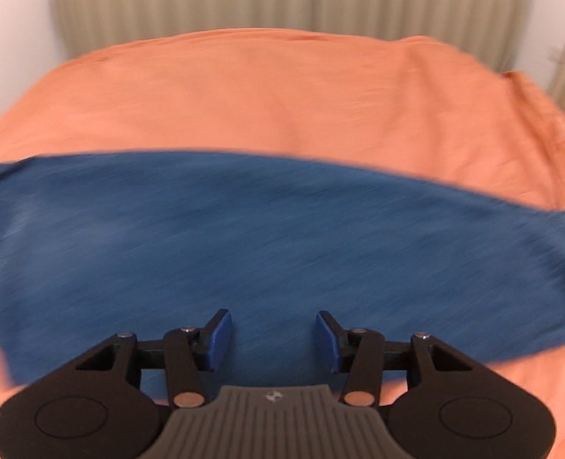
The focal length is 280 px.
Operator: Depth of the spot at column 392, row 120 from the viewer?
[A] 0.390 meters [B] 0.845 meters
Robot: A
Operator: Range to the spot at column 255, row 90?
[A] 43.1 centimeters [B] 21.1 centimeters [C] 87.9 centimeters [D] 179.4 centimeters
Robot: A
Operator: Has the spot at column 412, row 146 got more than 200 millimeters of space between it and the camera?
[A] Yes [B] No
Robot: A
